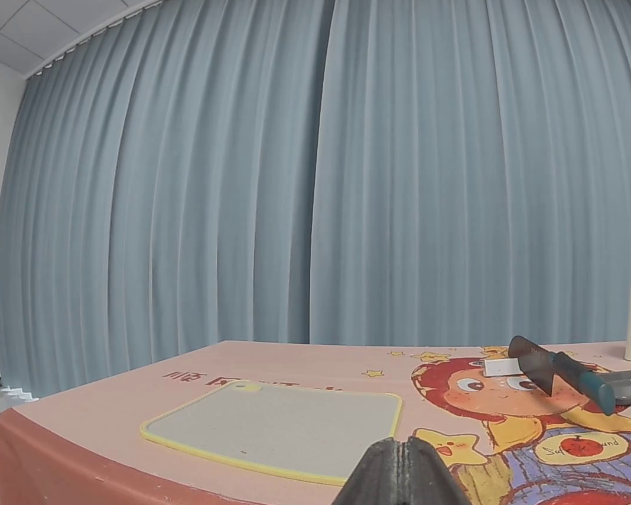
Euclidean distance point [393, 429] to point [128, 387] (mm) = 390
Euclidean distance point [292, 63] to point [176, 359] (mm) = 1435
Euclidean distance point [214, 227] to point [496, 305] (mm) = 1280
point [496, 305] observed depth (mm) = 1034
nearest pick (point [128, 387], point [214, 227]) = point [128, 387]
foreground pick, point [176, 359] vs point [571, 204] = point [176, 359]
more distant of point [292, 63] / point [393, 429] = point [292, 63]
